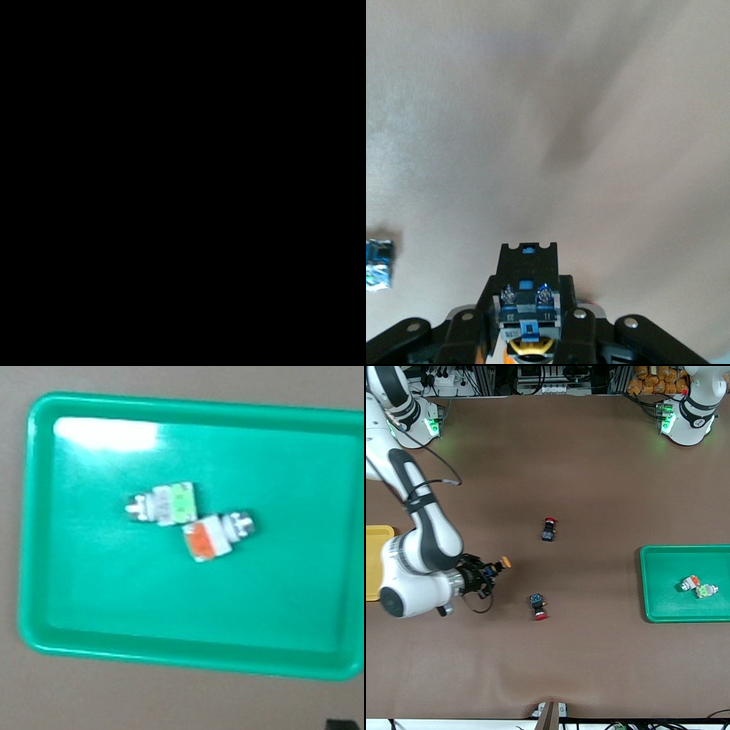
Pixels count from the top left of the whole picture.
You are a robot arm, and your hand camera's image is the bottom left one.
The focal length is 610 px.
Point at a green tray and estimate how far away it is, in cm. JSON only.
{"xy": [86, 597], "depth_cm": 60.7}
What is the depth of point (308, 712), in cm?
60.6
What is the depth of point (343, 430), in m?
0.57
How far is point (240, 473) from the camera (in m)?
0.58
